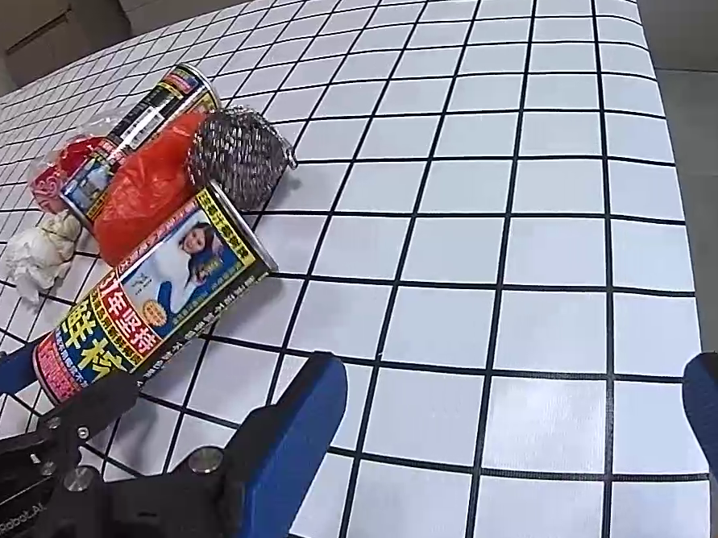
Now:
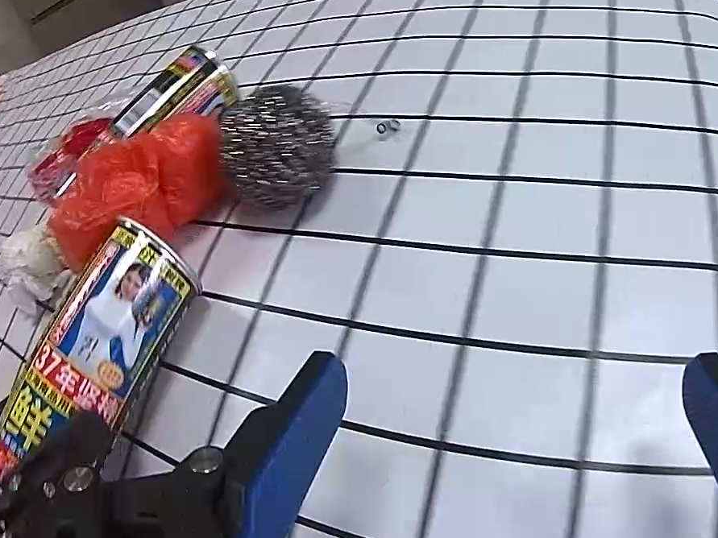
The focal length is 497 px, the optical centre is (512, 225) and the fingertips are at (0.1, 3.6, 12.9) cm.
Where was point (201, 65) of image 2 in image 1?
[188, 82]
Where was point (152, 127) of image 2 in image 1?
[147, 139]
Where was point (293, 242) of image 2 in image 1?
[261, 225]
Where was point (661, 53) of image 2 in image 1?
[573, 51]
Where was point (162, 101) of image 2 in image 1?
[155, 116]
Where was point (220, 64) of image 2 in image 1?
[203, 81]
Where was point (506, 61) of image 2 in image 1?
[440, 67]
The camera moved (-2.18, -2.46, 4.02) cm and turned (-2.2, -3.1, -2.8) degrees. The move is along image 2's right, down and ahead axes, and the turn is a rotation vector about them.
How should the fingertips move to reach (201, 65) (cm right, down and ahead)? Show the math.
In image 1: (188, 82)
Lens distortion: too large to triangulate
Depth ≈ 23.0 cm
Right of the camera ≈ -17.5 cm
Down from the camera ≈ -9.0 cm
From the fingertips = (right, down, depth) − fingertips = (-17.5, -9.0, 23.0) − (0.1, 3.6, 12.9) = (-17.6, -12.6, 10.1) cm
Between the fingers? no
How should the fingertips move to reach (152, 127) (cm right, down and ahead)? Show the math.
In image 1: (147, 139)
Lens distortion: too large to triangulate
Depth ≈ 20.9 cm
Right of the camera ≈ -19.1 cm
Down from the camera ≈ -5.2 cm
From the fingertips = (right, down, depth) − fingertips = (-19.1, -5.2, 20.9) − (0.1, 3.6, 12.9) = (-19.2, -8.8, 8.0) cm
Between the fingers? no
